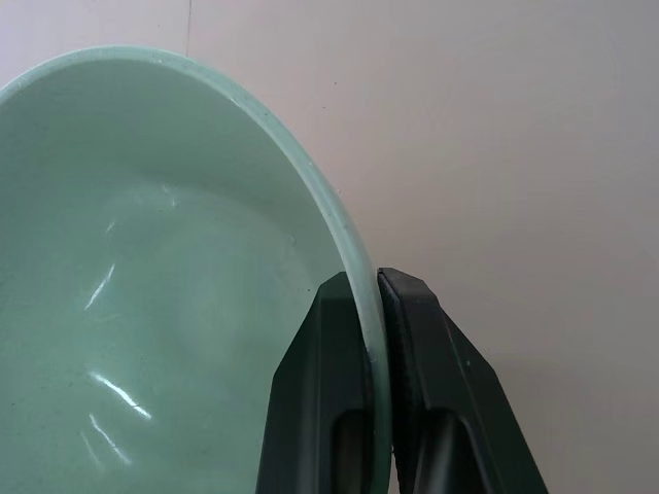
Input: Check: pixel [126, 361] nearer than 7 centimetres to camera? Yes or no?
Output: No
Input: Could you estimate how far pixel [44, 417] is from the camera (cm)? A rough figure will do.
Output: 13 centimetres
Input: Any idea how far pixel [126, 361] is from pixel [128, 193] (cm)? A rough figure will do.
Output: 6 centimetres
